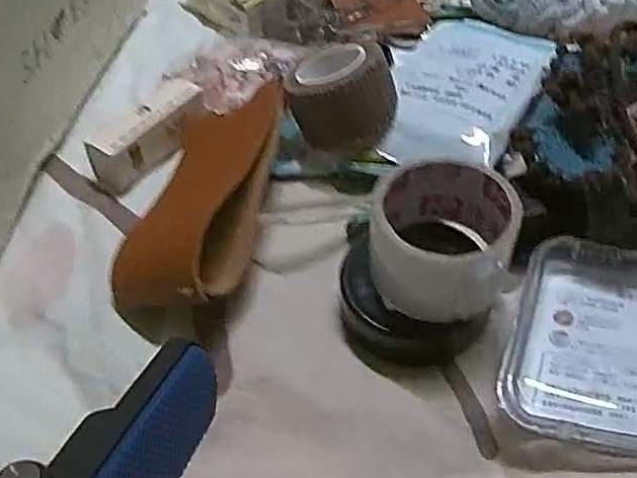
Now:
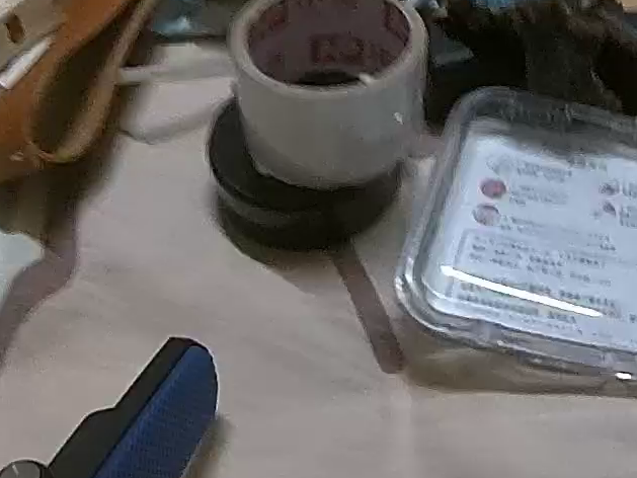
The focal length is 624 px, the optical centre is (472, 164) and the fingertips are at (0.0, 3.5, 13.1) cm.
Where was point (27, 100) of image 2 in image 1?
[190, 243]
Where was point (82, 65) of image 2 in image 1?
[230, 210]
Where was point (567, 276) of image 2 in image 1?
[622, 385]
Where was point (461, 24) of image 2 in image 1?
[537, 185]
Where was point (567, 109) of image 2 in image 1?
[619, 253]
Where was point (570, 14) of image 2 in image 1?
[626, 184]
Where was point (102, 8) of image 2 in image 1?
[239, 158]
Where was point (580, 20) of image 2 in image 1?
[634, 189]
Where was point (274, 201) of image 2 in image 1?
[399, 329]
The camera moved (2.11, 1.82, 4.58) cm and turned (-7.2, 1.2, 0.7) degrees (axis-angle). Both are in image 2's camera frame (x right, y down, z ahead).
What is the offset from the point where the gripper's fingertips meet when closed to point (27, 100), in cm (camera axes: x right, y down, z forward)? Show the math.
In image 1: (190, 243)
Lens distortion: too large to triangulate
Depth by eye ≈ 12.3 cm
Right of the camera ≈ -10.8 cm
Down from the camera ≈ -1.5 cm
Offset = (right, down, depth) - fingertips = (-10.8, -1.5, 12.3) - (0.0, 3.5, 13.1) = (-10.8, -5.0, -0.8) cm
Between the fingers? no
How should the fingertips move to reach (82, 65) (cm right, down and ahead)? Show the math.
In image 1: (230, 210)
Lens distortion: too large to triangulate
Depth by eye ≈ 14.4 cm
Right of the camera ≈ -10.6 cm
Down from the camera ≈ -2.7 cm
Offset = (right, down, depth) - fingertips = (-10.6, -2.7, 14.4) - (0.0, 3.5, 13.1) = (-10.6, -6.2, 1.3) cm
Between the fingers? no
